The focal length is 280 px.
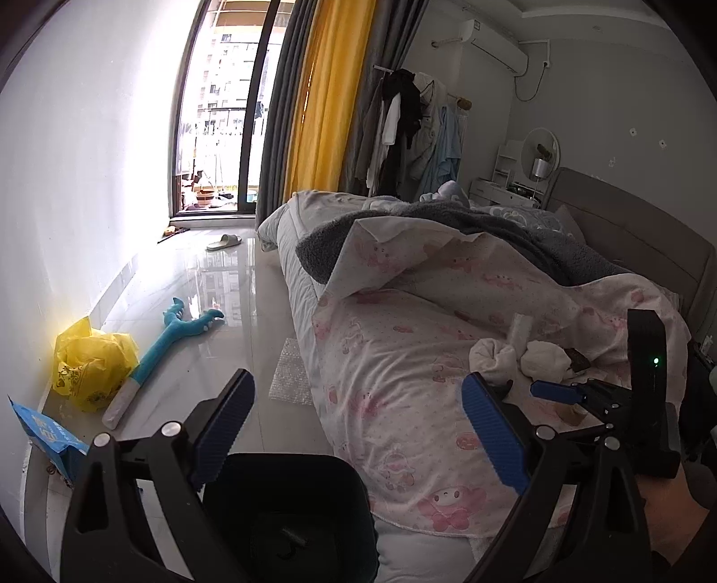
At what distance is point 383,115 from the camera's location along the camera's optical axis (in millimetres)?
1594

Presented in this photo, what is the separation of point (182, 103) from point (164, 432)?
7.890 ft

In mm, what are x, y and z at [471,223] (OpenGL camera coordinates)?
(220, 141, -481)

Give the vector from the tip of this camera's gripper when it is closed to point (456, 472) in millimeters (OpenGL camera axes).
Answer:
(95, -131, -79)

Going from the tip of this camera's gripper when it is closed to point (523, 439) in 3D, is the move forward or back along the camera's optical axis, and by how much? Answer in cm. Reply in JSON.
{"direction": "back", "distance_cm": 6.2}

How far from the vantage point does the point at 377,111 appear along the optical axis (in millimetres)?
1599

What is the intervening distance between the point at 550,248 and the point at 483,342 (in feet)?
1.24

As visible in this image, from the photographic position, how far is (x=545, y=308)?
397mm

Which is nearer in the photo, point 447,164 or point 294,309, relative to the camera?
point 294,309

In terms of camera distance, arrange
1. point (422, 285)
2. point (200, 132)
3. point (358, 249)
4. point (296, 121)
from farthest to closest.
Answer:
point (200, 132) > point (296, 121) > point (422, 285) > point (358, 249)

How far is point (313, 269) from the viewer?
1.591 ft

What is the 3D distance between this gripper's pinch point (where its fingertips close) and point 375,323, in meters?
0.28

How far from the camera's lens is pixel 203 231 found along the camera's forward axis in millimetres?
1837

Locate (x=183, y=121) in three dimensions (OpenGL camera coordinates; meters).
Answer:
(-1.382, 1.404, -1.547)

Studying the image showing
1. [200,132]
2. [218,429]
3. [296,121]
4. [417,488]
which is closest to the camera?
[218,429]

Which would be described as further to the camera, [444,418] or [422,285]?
[422,285]

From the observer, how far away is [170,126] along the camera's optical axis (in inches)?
56.28

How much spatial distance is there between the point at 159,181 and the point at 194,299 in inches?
45.22

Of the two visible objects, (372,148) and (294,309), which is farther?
(372,148)

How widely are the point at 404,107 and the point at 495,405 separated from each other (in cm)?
200.2

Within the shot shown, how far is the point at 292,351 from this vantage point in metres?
0.94

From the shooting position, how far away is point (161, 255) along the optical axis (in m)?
1.40

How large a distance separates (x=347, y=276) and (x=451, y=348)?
18.6 cm

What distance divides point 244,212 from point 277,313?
1362 mm

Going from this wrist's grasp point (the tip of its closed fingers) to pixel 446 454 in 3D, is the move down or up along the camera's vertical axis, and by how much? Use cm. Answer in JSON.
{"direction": "down", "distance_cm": 11.9}

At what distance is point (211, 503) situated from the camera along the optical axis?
264 mm

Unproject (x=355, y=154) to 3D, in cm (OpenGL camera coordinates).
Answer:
(-0.8, 103.2, -181.6)
